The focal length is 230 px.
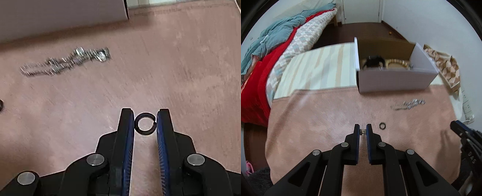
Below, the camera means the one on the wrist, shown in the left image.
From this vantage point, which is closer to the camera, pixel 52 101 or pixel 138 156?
pixel 138 156

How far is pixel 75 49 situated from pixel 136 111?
8.4 centimetres

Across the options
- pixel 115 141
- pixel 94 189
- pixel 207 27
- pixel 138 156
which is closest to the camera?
pixel 94 189

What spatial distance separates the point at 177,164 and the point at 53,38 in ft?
0.621

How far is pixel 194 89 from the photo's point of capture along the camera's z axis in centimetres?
17.9

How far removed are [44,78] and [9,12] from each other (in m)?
0.072

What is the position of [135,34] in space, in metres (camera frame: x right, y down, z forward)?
(0.014, -0.059, 0.206)

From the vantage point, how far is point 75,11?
196 millimetres

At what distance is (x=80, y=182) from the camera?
0.069 meters

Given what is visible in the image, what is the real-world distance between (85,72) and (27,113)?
6.6cm

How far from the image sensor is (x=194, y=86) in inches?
7.08

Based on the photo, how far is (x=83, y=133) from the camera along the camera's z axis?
0.183 metres

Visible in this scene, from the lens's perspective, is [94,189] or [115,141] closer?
[94,189]

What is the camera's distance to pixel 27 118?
0.196m

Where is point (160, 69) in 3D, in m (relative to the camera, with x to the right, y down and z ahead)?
(0.034, -0.024, 0.190)

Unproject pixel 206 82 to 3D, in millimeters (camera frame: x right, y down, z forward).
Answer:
(72, -12, 179)

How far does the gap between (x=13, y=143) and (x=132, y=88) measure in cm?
12.1

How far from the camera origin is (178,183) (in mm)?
71

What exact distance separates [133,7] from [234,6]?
10.7 centimetres

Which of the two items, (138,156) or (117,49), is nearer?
(138,156)

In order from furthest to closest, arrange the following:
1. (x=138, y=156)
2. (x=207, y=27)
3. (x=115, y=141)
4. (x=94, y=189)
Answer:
(x=207, y=27)
(x=138, y=156)
(x=115, y=141)
(x=94, y=189)

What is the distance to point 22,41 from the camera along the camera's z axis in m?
0.228

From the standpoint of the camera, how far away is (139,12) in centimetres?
21.5
